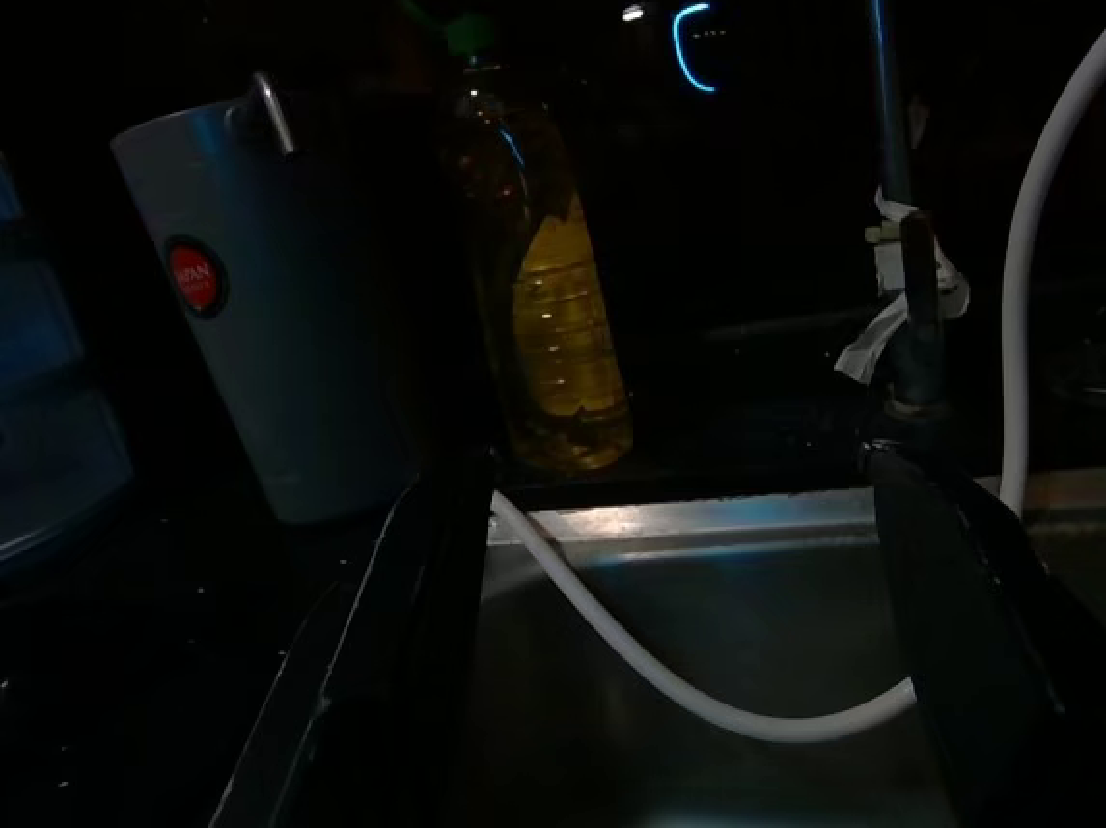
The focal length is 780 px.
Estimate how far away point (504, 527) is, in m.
0.445
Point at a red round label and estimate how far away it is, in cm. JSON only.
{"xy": [199, 278], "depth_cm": 42.3}
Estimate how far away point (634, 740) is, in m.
0.416
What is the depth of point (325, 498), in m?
0.455
